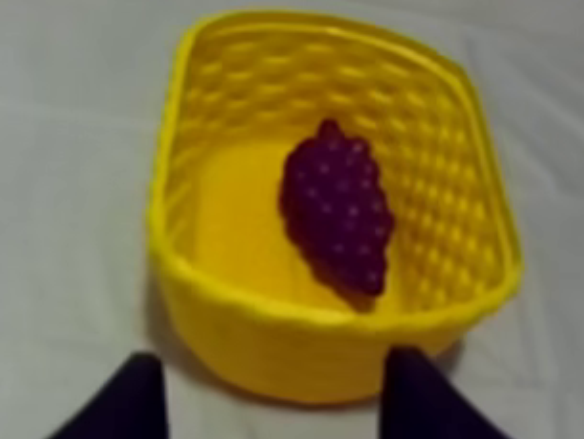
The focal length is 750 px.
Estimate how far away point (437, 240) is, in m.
0.43
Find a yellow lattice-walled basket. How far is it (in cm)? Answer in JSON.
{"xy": [213, 50], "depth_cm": 42.8}
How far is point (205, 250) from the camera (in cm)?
44.0
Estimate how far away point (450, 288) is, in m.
0.40
